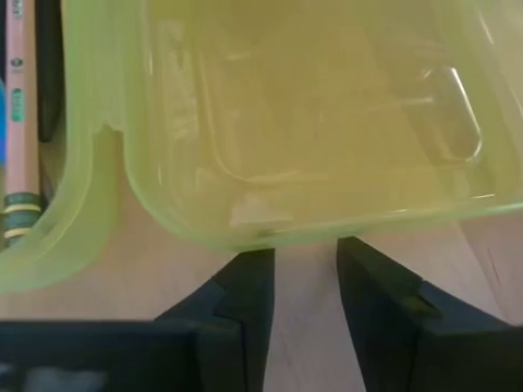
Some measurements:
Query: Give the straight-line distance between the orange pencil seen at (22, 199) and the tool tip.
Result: It measures 88 millimeters.
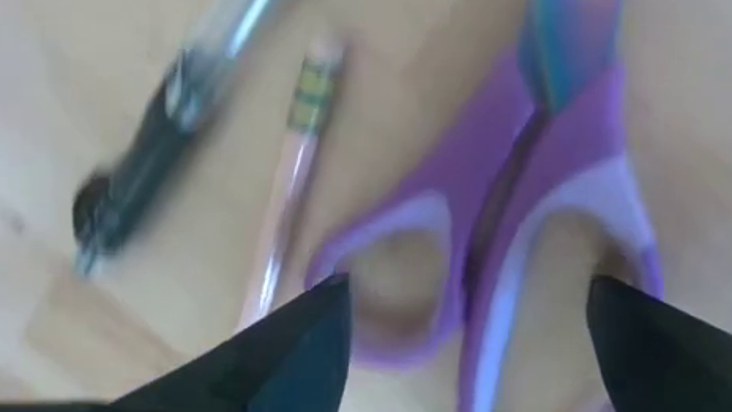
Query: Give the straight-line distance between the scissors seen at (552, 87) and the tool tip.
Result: It measures 46 millimeters.
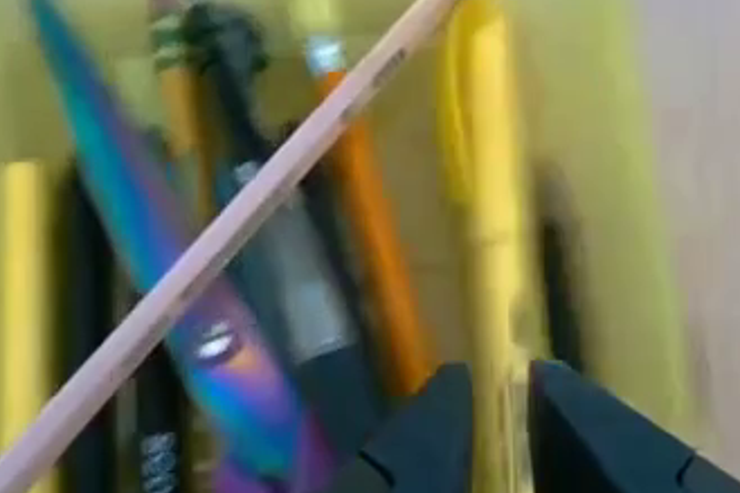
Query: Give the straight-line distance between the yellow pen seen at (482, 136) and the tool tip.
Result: It measures 75 millimeters.
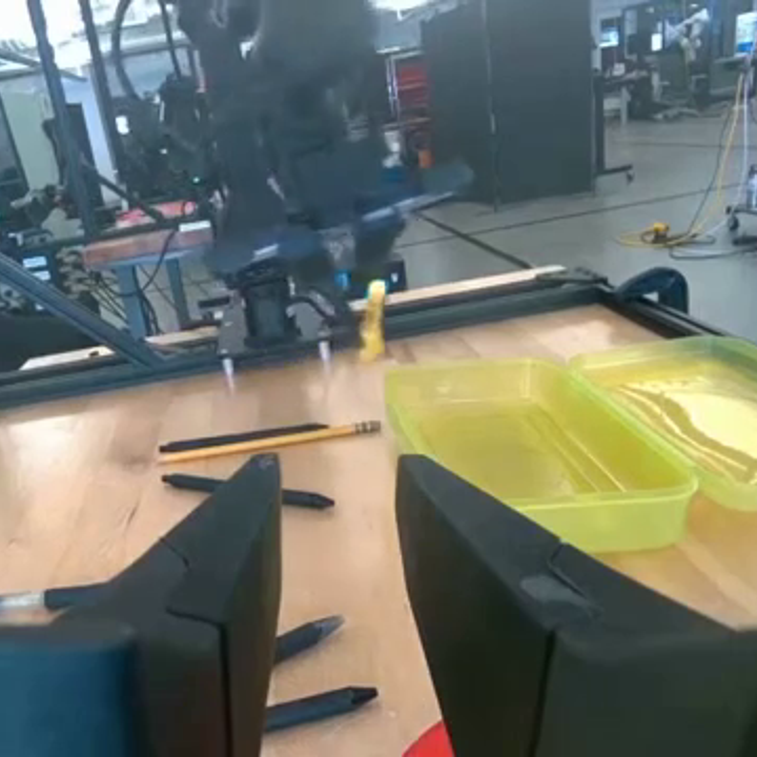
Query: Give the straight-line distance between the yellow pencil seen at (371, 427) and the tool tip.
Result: It measures 447 millimeters.
